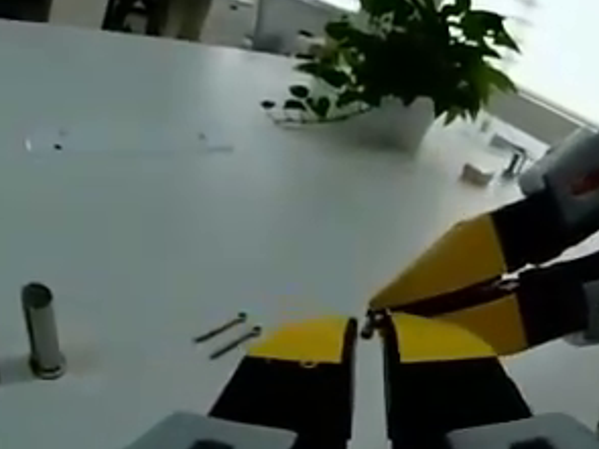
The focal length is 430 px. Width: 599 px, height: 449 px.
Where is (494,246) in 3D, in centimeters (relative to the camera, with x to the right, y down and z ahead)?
(5.9, 0.9, 12.4)

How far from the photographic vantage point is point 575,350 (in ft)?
1.363

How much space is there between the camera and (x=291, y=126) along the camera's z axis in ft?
2.555

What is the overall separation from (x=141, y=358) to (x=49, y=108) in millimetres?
404

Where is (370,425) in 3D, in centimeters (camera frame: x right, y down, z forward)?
(4.5, 14.7, 28.5)

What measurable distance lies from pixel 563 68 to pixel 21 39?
2.493 metres

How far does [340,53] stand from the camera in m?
0.830

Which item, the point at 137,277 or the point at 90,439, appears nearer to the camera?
the point at 90,439

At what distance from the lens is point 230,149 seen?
0.607 metres

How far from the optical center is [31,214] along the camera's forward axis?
1.116 feet

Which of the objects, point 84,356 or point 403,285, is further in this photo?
point 84,356

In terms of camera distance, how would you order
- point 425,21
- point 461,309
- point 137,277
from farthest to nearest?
point 425,21, point 137,277, point 461,309

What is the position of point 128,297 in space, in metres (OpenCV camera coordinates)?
(-0.133, 0.062, 0.316)

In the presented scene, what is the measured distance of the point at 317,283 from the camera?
41.4cm

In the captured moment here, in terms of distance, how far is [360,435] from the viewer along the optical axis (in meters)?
0.275

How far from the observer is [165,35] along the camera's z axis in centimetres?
340.5

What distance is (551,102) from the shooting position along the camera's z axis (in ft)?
6.814

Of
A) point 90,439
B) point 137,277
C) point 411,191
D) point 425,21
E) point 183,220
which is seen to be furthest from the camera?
point 425,21

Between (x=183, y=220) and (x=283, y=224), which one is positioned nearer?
(x=183, y=220)

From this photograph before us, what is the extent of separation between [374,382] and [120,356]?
0.188m

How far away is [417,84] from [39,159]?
26.48 inches

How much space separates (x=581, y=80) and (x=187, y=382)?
2481 mm

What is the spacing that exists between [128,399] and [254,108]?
2.116 ft
